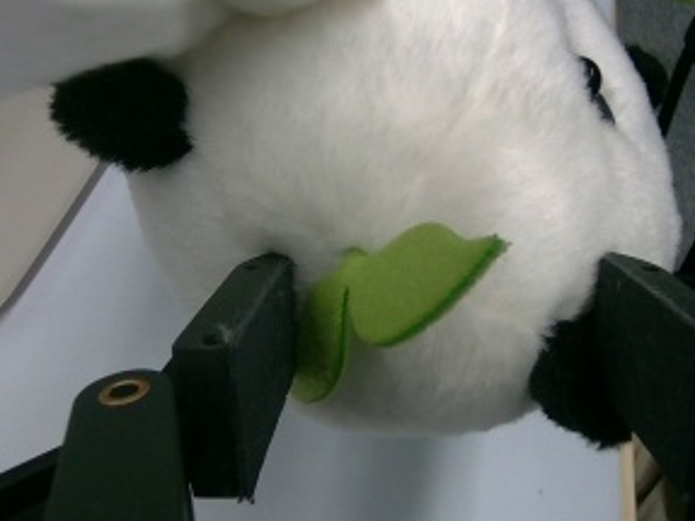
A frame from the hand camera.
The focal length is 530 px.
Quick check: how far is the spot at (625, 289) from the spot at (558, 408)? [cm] 2.2 cm.
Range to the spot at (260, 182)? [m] 0.086 m.
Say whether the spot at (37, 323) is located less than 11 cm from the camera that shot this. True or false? False.
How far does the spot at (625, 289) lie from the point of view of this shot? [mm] 78 mm.
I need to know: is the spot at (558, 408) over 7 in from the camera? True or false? False.
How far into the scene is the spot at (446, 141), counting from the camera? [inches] 3.2 in.
